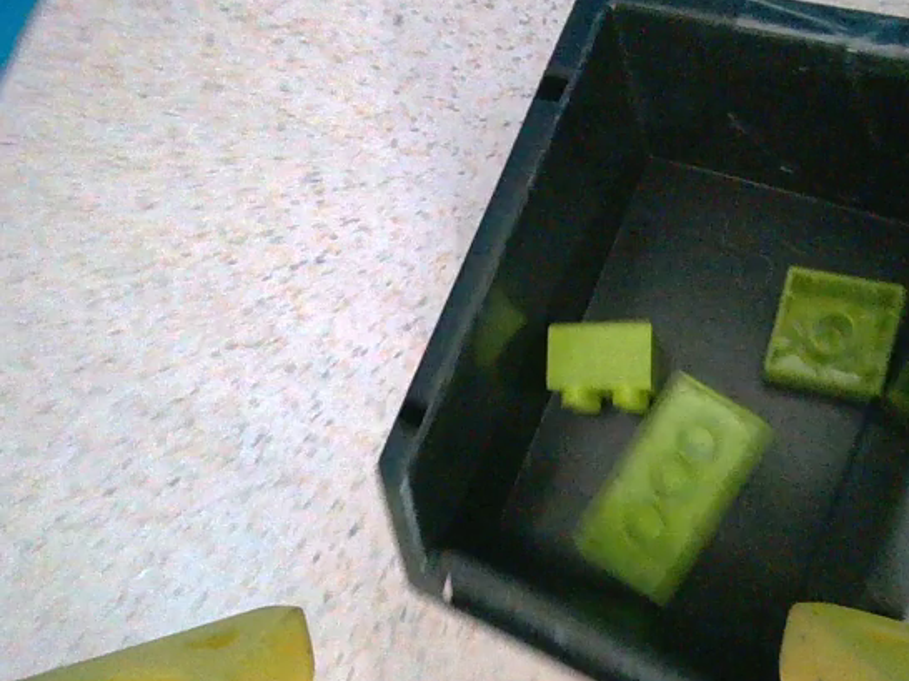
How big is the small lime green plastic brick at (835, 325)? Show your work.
Actual size ≈ 3.5 cm
Opposite edges: (819, 392), (848, 276)
Size in pixels = √((848 - 819)² + (392 - 276)²) = 120 px
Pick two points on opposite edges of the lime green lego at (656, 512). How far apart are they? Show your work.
Actual size ≈ 6.3 cm
Opposite edges: (616, 576), (727, 400)
Size in pixels = √((727 - 616)² + (576 - 400)²) = 208 px
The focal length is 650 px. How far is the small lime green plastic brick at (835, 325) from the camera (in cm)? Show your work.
Distance from the camera = focal length · actual size / size in pixels = 650 · 3.5 / 120 = 19.0 cm
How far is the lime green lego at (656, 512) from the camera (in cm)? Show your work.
Distance from the camera = focal length · actual size / size in pixels = 650 · 6.3 / 208 = 19.7 cm
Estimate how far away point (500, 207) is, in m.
0.164
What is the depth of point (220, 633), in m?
0.081
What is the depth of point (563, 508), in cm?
22.4
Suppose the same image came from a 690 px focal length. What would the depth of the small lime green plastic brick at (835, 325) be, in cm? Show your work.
Distance from the camera = focal length · actual size / size in pixels = 690 · 3.5 / 120 = 20.1 cm
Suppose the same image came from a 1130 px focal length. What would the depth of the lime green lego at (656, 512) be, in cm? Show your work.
Distance from the camera = focal length · actual size / size in pixels = 1130 · 6.3 / 208 = 34.2 cm
